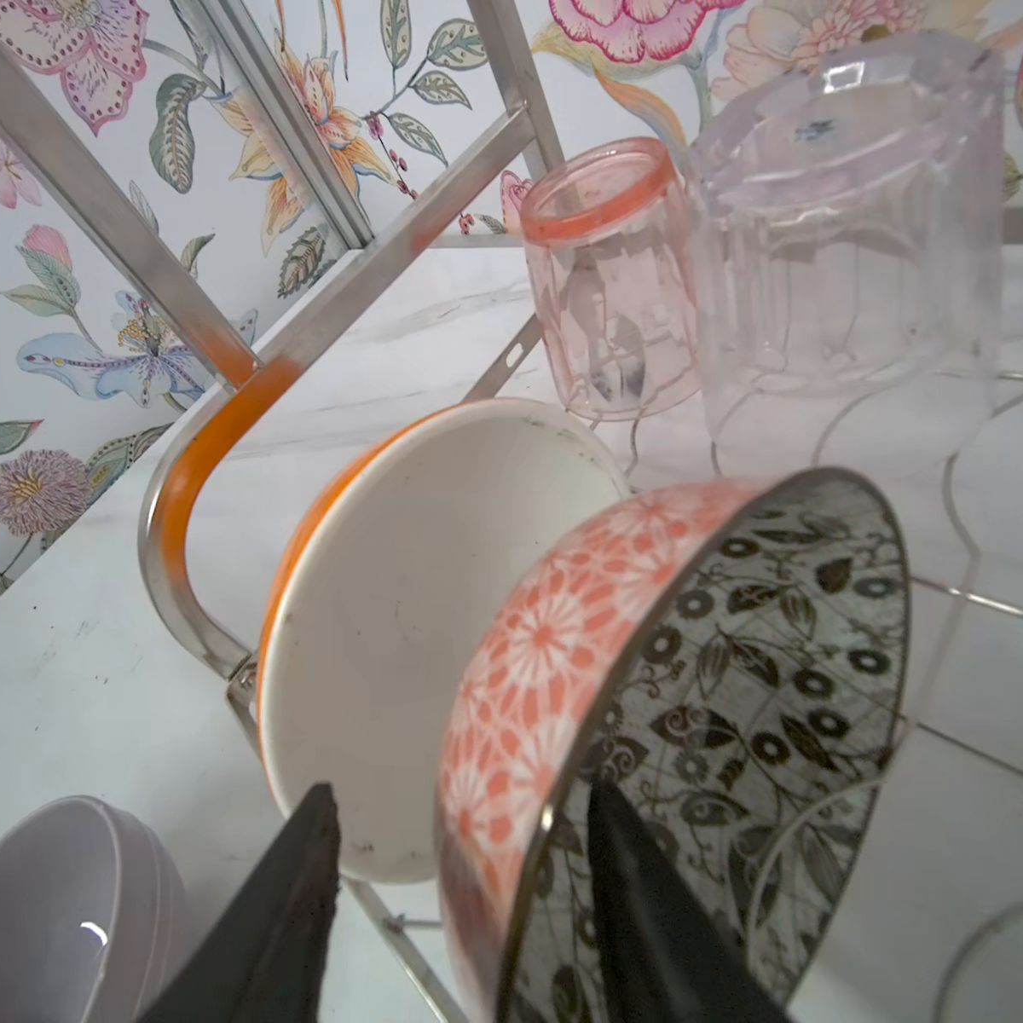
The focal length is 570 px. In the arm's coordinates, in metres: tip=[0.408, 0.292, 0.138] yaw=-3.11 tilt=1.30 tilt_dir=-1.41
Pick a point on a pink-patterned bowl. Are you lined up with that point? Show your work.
Pink-patterned bowl: at (685, 662)
Where the gripper would land if it went straight down: (450, 811)
Gap right in the image ≈ 0.041 m
Gap up in the image ≈ 0.044 m
Image right, in the arm's axes = (cos(yaw), sin(yaw)) = (cos(-3.11), sin(-3.11)) = (-1.000, -0.032)
Image up, in the arm's axes = (-sin(yaw), cos(yaw)) = (0.032, -1.000)
Move = gap right · image right + gap up · image up = 0.041 · (-1.000, -0.032) + 0.044 · (0.032, -1.000) = (-0.040, -0.045) m
New position = tip + move = (0.408, 0.292) + (-0.040, -0.045) = (0.368, 0.247) m
Length of the move = √((-0.040)² + (-0.045)²) = 0.060 m
Lined up (within 0.02 m)? 0.060 ≥ 0.02, so no
